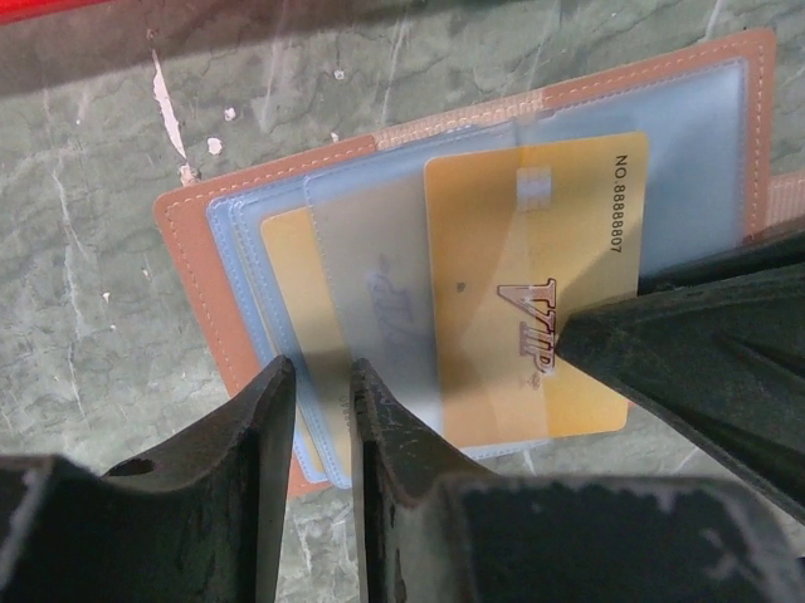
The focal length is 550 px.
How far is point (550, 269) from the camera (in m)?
0.144
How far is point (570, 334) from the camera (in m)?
0.143
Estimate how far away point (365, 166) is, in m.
0.138
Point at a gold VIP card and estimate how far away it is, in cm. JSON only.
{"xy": [535, 207], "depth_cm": 13.9}
